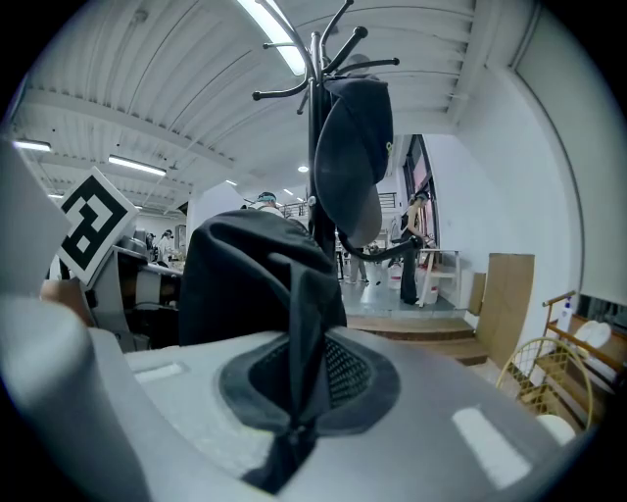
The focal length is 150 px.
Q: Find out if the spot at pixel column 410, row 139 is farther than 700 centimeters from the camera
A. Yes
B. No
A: B
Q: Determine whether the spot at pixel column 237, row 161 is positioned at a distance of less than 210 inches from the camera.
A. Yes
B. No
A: A
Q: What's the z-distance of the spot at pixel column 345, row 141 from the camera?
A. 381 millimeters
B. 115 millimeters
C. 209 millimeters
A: B
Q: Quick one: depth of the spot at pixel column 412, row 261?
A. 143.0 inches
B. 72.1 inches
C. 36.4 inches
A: B
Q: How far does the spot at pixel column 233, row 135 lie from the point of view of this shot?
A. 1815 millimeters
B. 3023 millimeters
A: A
